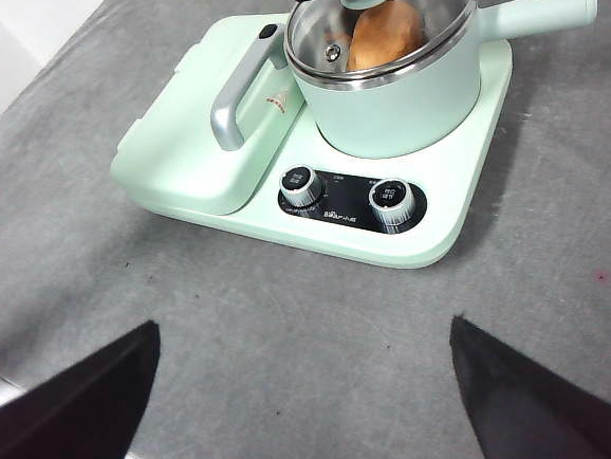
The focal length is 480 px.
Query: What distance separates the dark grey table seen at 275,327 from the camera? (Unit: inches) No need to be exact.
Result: 17
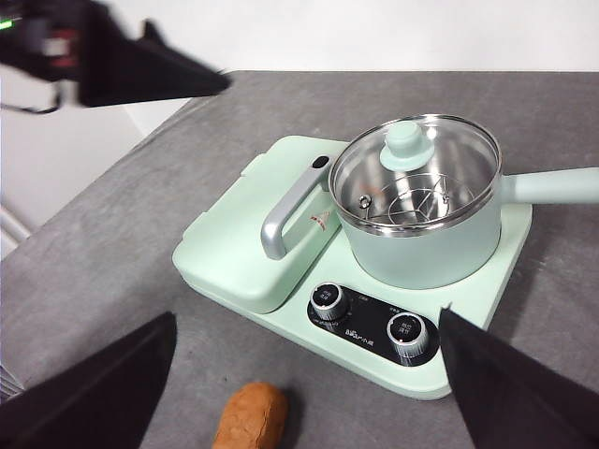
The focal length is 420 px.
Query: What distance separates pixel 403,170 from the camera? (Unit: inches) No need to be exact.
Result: 15
